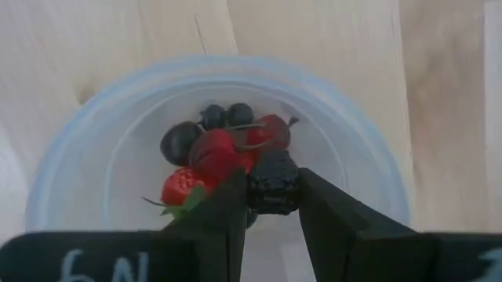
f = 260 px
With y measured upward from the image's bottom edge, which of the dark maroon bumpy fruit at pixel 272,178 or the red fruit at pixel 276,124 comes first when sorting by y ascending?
the dark maroon bumpy fruit
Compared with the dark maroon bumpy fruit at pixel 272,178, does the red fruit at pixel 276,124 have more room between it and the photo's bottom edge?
yes
